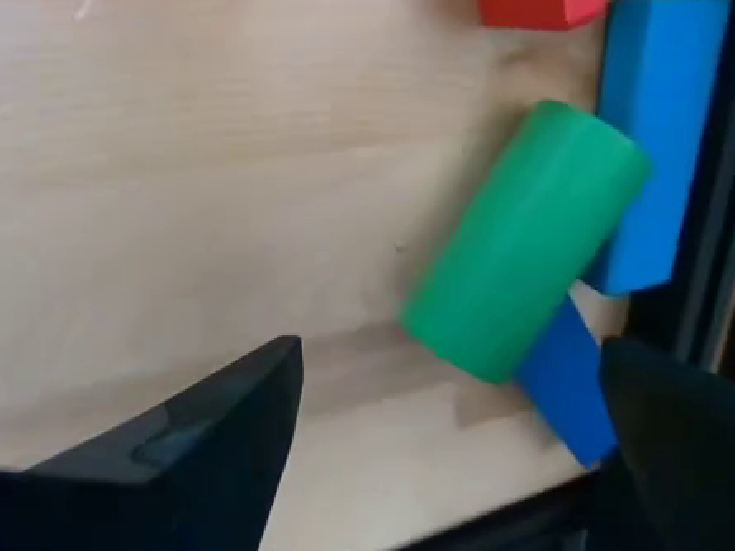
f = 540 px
Sliding the green cylinder at (524, 240) toward the blue bar at (658, 136)? Push it right or left, as the camera sees it?
Right
With left and right reversed by mistake, which of the blue bar at (658, 136) or the green cylinder at (524, 240) would be picked as 'the one on the left'?
The blue bar
